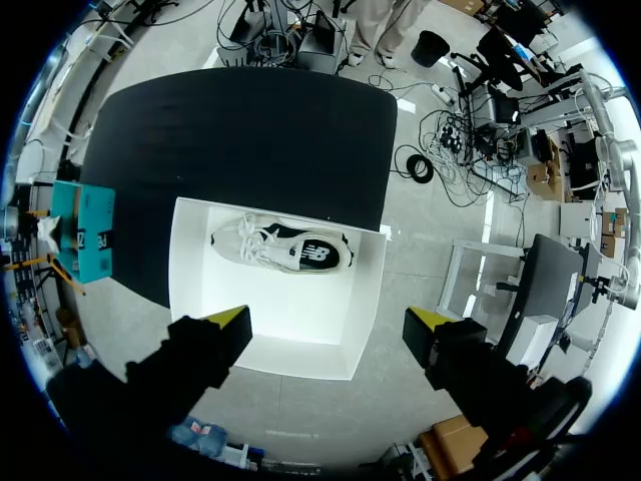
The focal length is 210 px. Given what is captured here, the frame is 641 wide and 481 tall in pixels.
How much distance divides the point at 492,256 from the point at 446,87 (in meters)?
1.475

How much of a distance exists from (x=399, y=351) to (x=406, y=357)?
108mm

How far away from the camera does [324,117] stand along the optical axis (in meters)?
0.452

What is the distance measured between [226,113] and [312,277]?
46.4 centimetres

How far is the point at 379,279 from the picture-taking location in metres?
0.345

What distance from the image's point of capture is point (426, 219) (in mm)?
1295

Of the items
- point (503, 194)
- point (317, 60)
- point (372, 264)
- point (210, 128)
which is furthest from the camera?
point (503, 194)

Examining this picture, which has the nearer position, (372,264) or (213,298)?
(372,264)

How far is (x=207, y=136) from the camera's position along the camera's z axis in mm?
431

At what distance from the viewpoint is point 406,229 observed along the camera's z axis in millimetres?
1288

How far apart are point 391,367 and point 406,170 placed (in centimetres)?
144.9

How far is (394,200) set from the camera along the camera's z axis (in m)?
1.268

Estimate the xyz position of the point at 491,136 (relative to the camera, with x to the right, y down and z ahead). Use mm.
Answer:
(1268, -757, 1098)

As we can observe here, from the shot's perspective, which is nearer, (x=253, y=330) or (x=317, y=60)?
(x=253, y=330)

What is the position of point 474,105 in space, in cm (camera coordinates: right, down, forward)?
(119.1, -104.0, 112.1)

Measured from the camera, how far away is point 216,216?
44.5cm

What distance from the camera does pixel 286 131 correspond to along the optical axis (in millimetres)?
448

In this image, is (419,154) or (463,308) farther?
(463,308)

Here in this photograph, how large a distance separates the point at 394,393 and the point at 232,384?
136.3cm

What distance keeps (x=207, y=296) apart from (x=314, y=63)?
126.0cm

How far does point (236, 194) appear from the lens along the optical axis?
1.475 ft

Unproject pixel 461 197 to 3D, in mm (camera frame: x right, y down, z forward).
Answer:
(1005, -282, 1307)

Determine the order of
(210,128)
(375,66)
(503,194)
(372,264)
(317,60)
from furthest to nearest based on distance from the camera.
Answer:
1. (503,194)
2. (375,66)
3. (317,60)
4. (210,128)
5. (372,264)
